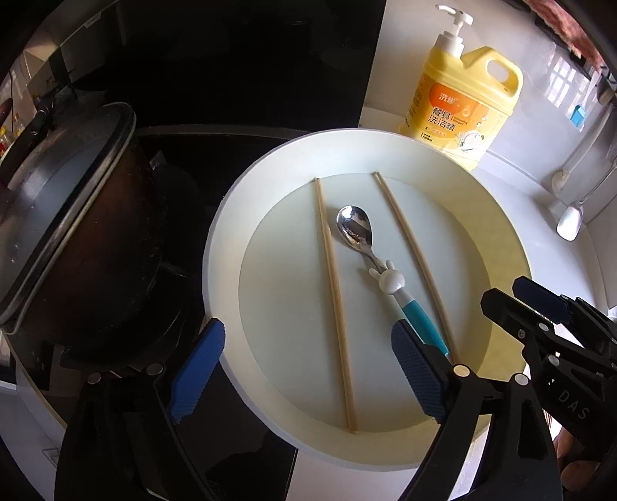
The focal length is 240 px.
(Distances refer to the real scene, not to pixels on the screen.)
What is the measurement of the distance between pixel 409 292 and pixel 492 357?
11.2cm

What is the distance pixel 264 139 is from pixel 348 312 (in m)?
0.266

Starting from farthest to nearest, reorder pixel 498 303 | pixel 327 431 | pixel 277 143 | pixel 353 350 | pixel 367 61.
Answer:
pixel 277 143
pixel 367 61
pixel 353 350
pixel 327 431
pixel 498 303

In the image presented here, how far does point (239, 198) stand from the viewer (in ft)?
0.558

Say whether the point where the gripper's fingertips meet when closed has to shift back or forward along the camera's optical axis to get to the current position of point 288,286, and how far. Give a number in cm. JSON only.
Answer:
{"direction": "forward", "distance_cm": 5.9}

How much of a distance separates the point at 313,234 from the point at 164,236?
12.7cm

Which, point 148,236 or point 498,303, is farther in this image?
point 148,236

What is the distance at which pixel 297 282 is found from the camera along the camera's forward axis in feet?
0.630

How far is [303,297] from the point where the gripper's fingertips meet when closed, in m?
0.057

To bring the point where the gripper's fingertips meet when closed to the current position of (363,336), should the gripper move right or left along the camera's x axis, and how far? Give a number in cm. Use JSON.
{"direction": "right", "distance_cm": 4.4}

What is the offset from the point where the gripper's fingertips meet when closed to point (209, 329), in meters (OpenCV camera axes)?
(-0.044, -0.002, -0.034)

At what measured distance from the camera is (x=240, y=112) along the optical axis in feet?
0.964

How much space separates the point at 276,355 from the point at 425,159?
0.789 ft

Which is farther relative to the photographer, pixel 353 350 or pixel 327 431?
pixel 353 350

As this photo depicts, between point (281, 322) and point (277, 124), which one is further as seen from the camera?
point (277, 124)

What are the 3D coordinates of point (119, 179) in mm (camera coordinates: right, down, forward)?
(-100, -41, 91)

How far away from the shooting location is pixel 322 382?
0.518 ft

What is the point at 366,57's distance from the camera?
19.1 cm

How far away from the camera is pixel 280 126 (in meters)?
0.308

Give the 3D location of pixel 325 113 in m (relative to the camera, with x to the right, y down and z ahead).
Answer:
(0.023, -0.193, 0.277)

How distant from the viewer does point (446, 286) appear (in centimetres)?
20.0

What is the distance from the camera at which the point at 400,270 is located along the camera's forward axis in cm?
20.3

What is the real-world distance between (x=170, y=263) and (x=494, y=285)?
1.023 ft

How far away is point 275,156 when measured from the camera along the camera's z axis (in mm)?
185

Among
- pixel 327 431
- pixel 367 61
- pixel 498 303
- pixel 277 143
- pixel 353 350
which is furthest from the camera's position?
pixel 277 143

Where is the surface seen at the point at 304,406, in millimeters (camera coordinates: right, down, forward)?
(-3, 110, 149)

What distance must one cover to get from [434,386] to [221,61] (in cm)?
37.3
